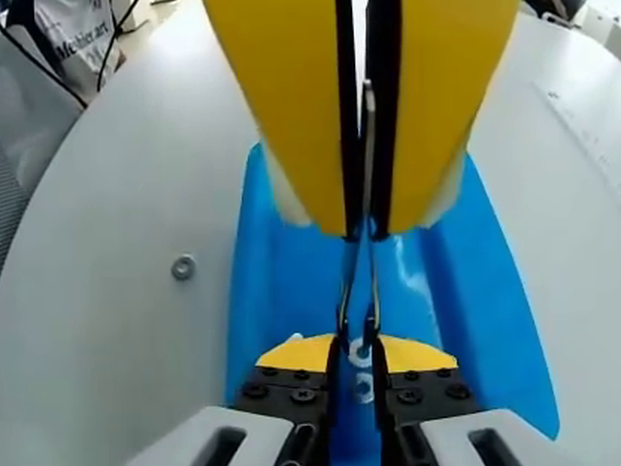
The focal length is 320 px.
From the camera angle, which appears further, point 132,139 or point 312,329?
point 132,139

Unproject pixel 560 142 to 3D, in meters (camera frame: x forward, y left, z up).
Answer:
(0.242, -0.257, 0.088)

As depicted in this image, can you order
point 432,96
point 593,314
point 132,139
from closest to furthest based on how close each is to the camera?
point 432,96, point 593,314, point 132,139

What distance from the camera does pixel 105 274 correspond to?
0.589ft

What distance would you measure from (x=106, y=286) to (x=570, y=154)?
1.362 ft

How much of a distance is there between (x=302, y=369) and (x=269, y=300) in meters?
0.080

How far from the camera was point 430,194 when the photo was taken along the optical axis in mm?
48

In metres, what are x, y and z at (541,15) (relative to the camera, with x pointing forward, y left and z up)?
(1.266, -1.455, 1.392)

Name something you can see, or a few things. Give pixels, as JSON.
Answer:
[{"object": "thin steel tweezers", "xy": [375, 281]}]

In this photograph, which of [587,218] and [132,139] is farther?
[132,139]

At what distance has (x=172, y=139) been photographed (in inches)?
9.84

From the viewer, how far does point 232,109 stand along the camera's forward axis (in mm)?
270

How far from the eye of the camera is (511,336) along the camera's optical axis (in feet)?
0.372

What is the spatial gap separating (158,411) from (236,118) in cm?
23.2

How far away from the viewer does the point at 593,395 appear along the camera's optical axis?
0.117 metres

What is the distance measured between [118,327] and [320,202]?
176 millimetres

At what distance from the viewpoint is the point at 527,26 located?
48.2 cm

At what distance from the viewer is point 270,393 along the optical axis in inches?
3.00
